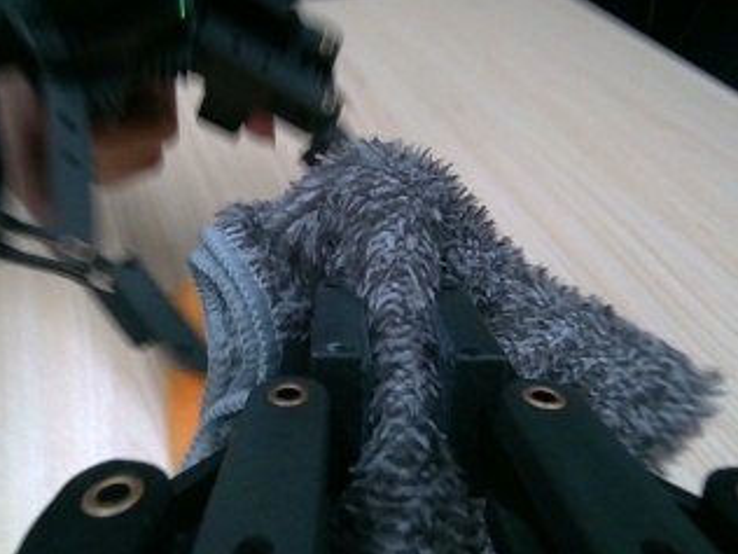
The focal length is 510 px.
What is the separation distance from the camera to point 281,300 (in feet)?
0.34

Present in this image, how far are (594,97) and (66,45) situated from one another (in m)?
0.40

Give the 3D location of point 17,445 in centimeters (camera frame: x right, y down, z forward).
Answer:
(-13.8, 6.6, 18.8)

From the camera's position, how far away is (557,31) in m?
0.50

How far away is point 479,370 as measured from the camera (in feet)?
0.25

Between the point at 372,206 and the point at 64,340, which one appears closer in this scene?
the point at 372,206

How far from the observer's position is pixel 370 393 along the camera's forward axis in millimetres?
81

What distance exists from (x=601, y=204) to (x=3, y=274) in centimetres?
34.1

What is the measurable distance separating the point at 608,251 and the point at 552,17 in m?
0.33

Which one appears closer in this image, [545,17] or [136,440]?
[136,440]

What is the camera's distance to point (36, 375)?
0.681 ft

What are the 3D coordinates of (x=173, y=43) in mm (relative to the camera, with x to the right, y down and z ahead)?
(-59, -71, 149)

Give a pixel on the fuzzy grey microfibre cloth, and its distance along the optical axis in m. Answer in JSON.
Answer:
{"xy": [402, 265], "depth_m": 0.096}

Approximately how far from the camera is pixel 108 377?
211mm

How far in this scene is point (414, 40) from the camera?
453 millimetres

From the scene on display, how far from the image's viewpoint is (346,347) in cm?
7.7

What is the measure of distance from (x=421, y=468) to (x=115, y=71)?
0.448 feet
